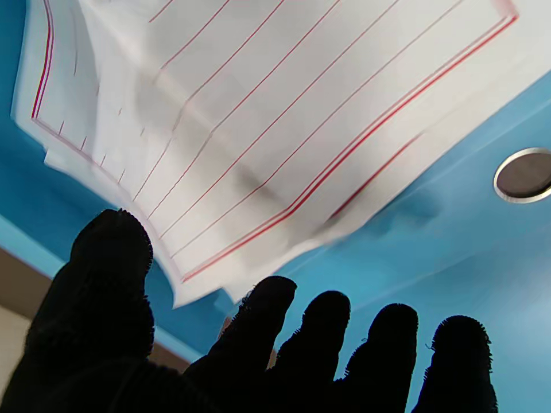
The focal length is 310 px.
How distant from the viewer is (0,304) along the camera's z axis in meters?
0.392

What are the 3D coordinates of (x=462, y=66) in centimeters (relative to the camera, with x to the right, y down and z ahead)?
(7.9, -5.9, 13.9)

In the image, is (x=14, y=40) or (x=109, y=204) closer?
(x=14, y=40)

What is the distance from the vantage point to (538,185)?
163mm

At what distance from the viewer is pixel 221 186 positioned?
0.202 metres

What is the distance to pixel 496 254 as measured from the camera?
192mm

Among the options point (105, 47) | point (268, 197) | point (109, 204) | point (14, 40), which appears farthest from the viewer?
point (109, 204)

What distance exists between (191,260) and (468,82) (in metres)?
0.209

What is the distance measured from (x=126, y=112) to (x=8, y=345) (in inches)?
15.03

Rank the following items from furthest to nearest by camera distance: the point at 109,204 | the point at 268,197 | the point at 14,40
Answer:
1. the point at 109,204
2. the point at 268,197
3. the point at 14,40

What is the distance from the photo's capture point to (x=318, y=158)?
0.177 metres

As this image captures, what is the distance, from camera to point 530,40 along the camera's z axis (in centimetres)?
12.9

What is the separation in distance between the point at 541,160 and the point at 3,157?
298 millimetres

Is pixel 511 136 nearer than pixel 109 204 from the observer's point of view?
Yes

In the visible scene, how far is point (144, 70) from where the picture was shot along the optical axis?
6.52 inches

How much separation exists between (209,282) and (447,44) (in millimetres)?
216

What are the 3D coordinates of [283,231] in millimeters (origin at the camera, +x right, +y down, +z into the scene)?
(5, 17, 214)

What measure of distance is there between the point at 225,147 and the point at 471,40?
0.409ft

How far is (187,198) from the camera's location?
0.701 ft

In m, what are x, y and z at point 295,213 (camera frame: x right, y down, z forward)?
(0.012, 0.005, 0.203)

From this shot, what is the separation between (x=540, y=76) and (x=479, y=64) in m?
0.025

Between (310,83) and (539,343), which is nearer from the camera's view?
(310,83)

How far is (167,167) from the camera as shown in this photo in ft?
0.659
